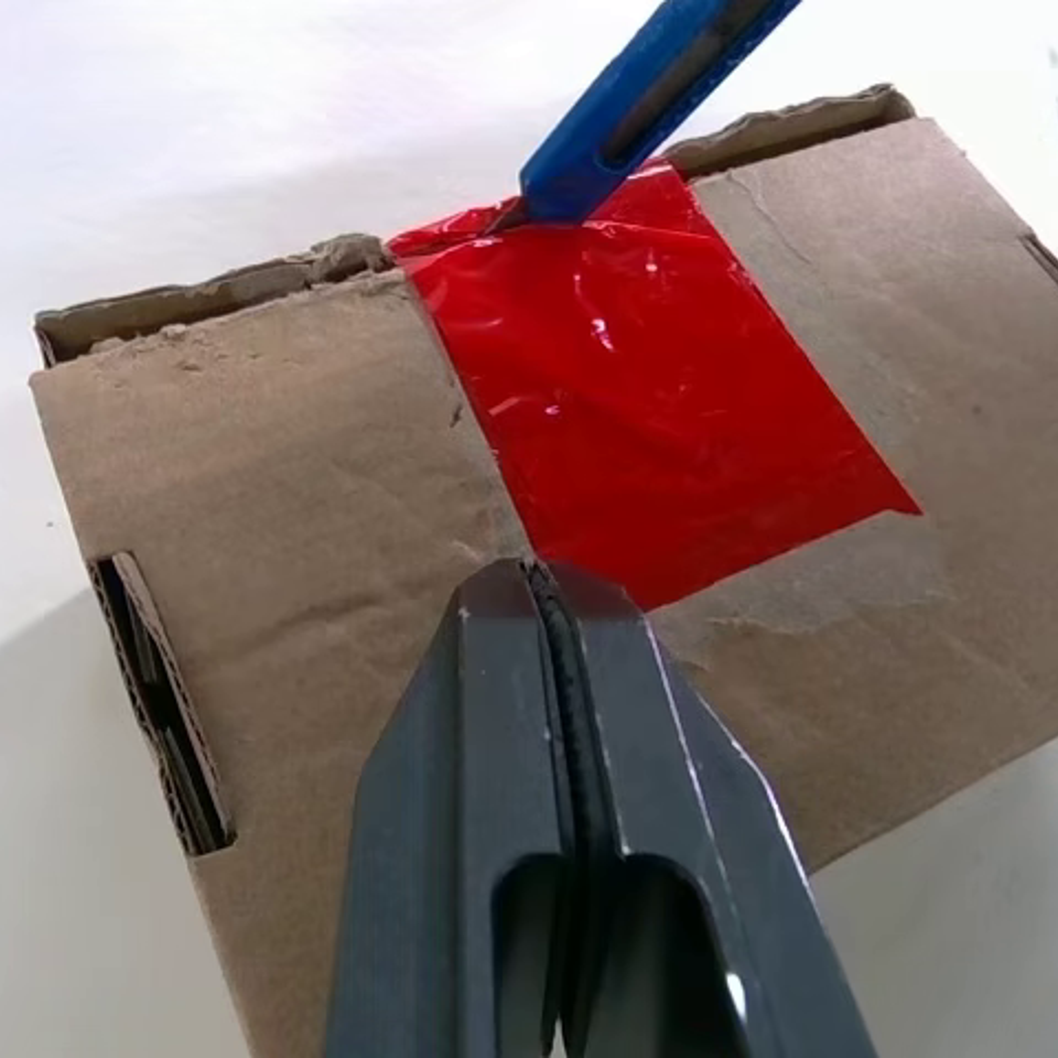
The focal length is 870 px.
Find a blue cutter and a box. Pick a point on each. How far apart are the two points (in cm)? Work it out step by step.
Blue cutter: at (644, 100), depth ≈ 11.1 cm
Box: at (799, 684), depth ≈ 10.5 cm
Offset across the image ≈ 7.7 cm
Depth offset = 11.1 - 10.5 = 0.6 cm
Straight-line distance = sqrt(offset across the image^2 + depth offset^2) = sqrt(7.7^2 + 0.6^2) = 7.7 cm
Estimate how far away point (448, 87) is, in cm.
20.8
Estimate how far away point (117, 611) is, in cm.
10.2
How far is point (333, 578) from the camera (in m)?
0.106
